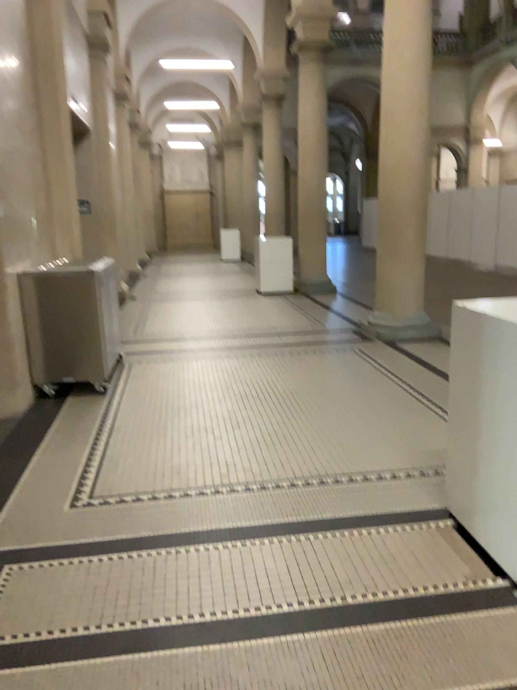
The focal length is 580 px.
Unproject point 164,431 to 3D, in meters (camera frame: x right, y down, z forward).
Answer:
(-0.63, 0.58, 3.78)

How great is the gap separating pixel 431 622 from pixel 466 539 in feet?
1.91

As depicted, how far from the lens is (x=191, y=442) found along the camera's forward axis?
3598mm

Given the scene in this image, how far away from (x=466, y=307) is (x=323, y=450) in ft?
4.59

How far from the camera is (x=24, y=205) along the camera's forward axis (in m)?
4.42

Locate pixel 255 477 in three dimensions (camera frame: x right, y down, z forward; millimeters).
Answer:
(-20, 719, 3092)

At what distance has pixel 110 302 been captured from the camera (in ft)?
15.3

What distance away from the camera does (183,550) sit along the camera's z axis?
8.02 feet

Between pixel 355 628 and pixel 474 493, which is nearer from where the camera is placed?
pixel 355 628

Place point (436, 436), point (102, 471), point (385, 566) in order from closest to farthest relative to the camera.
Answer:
point (385, 566) → point (102, 471) → point (436, 436)

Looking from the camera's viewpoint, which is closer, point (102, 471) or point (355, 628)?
point (355, 628)

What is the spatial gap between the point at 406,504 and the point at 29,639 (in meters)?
1.70

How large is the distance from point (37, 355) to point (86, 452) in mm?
1291

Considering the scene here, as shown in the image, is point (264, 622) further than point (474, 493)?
No

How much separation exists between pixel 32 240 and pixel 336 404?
8.89ft

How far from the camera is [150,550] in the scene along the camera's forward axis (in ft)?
8.04

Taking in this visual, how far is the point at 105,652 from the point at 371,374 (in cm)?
345

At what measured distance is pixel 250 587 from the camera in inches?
86.3

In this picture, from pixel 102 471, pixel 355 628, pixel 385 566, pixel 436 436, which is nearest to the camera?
pixel 355 628

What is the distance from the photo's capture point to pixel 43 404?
174 inches

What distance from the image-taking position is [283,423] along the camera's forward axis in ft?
12.7

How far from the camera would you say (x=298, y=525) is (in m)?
2.61

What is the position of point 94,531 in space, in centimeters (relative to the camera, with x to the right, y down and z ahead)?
(-75, 85, 261)
